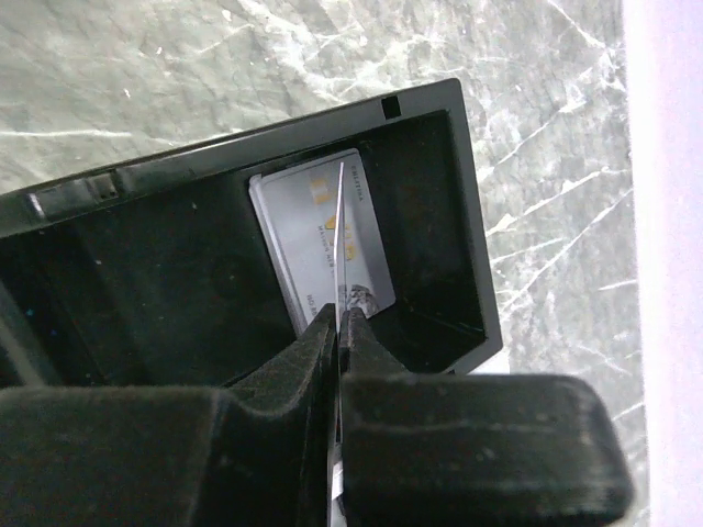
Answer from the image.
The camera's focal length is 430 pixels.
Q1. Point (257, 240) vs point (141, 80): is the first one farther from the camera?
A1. yes

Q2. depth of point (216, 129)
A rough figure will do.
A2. 19 cm

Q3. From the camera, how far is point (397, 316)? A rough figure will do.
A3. 23 cm

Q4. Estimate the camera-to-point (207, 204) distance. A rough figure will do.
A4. 19 cm

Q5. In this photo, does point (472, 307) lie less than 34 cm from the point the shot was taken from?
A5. yes

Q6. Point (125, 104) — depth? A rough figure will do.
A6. 17 cm

